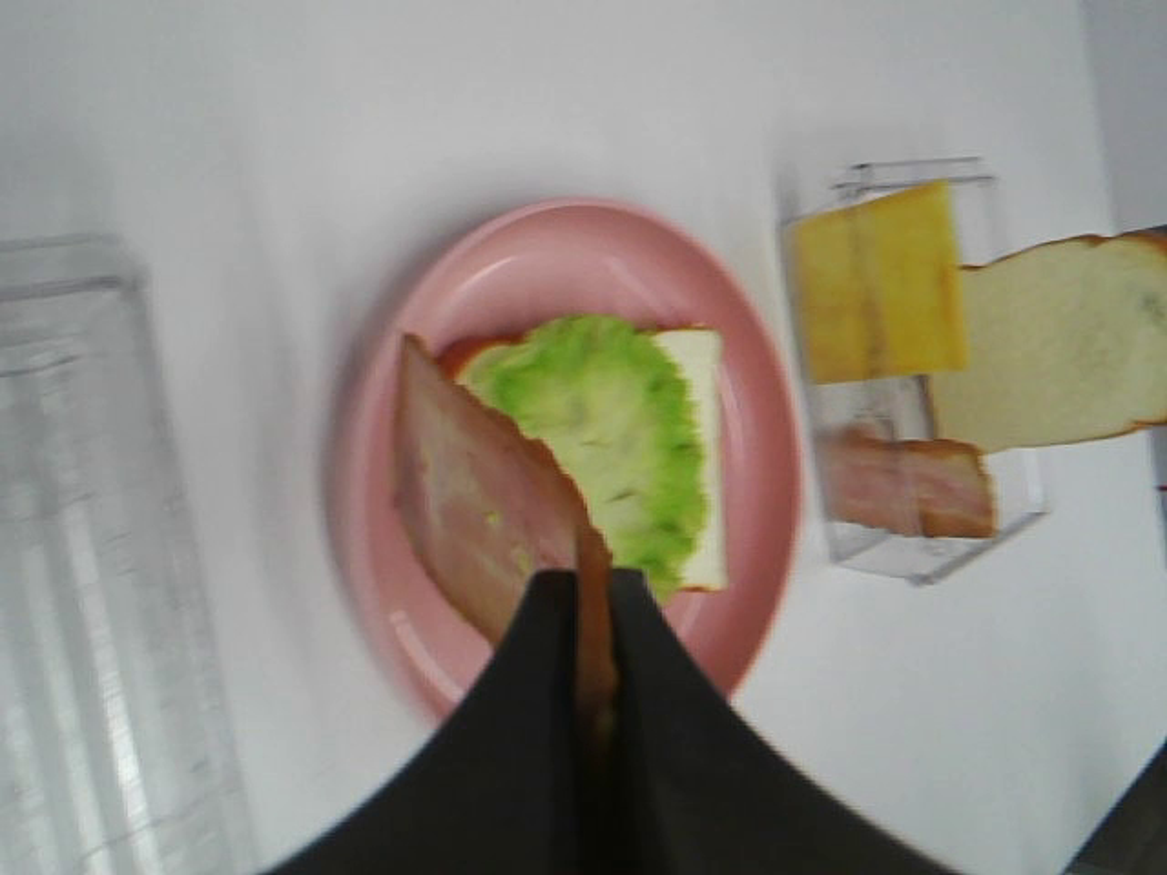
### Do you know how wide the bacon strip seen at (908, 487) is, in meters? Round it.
0.04 meters wide.

